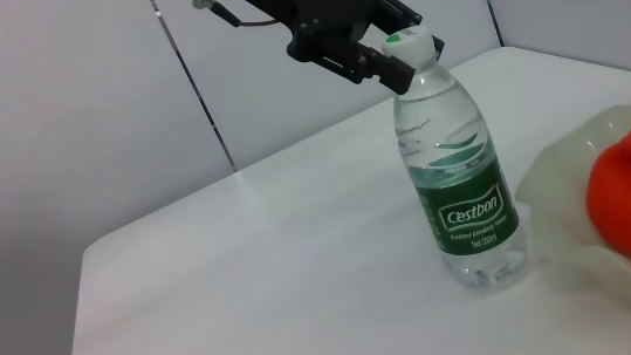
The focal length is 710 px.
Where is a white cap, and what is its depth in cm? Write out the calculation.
Location: (412, 45)
Edge pixels: (393, 56), (432, 39)
Apparent span = √((432 − 393)² + (56 − 39)²) = 43 px
Actual span ≈ 2.6 cm
Distance from the camera = focal length × actual span ÷ apparent span = 710 × 2.6 ÷ 43 = 42.9 cm
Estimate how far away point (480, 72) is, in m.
0.917
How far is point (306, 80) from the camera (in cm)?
92.8
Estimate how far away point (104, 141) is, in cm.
86.2
